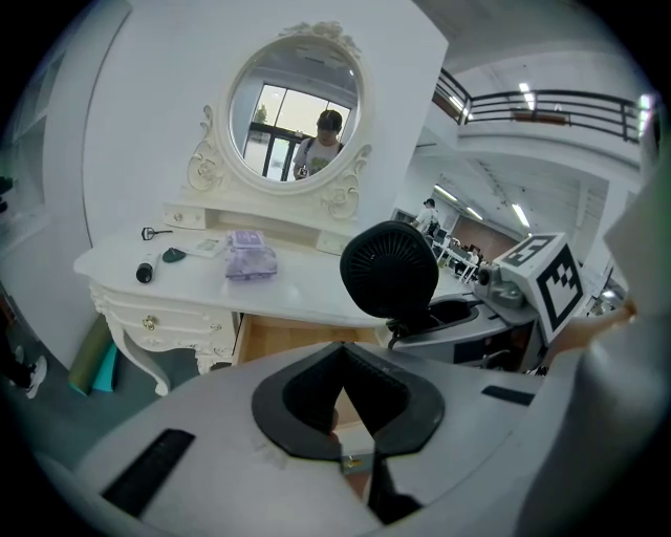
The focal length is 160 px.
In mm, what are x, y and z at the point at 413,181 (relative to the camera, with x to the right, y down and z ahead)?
(1791, -2014, 3280)

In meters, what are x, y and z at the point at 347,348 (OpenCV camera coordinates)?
(0.006, 0.055, 0.099)

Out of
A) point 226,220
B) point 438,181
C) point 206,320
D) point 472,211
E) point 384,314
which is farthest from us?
point 472,211

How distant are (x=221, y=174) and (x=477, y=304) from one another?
2.382 ft

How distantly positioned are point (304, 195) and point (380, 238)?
522 millimetres

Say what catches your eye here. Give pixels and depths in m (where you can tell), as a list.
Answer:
- drawer floor (282, 339): 0.361 m
- oval mirror (298, 114)

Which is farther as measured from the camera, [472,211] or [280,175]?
[472,211]

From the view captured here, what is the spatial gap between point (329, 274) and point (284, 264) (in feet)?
0.41

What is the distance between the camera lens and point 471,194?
11.052ft

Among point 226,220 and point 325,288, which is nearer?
point 325,288

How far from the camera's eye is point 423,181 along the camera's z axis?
333.6cm

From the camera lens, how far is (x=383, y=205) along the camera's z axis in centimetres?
66.3

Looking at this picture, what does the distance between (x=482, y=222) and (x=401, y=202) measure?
9.651 ft

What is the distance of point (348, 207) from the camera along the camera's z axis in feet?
1.97

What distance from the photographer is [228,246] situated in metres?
0.28

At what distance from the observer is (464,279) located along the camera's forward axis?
4027 millimetres

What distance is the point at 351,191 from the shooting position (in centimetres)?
57.2

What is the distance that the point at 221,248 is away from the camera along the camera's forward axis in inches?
14.32
